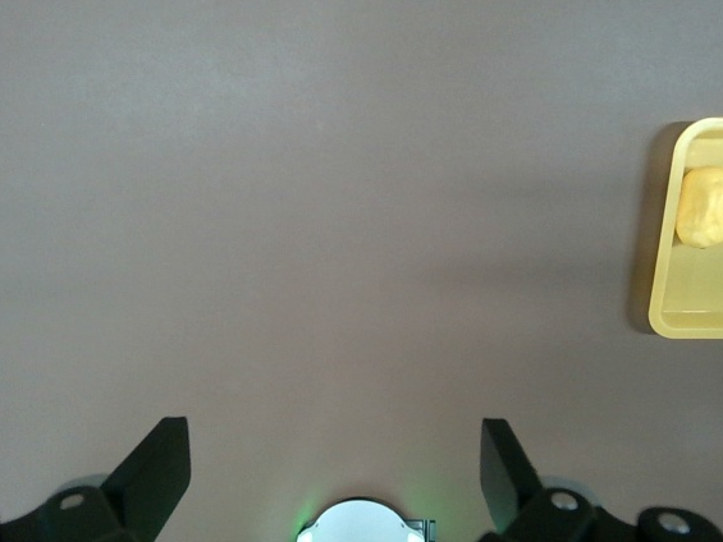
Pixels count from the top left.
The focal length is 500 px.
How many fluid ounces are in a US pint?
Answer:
16 US fluid ounces
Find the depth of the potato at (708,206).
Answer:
21.3 inches
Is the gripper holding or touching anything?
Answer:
No, the gripper's fingers are apart and there is nothing held between them.
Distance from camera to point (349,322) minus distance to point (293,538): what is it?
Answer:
-3.8 inches
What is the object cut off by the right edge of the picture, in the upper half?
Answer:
A yellow tray with something in it
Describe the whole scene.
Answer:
The camera looks down on a mostly bare, plain grey surface. A shallow yellow tray holding a rounded yellowish item is partly visible at the right edge. Two black gripper fingers reach in from the bottom corners, with a white rounded part and a greenish glow between them.
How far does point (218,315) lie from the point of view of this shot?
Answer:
25.3 inches
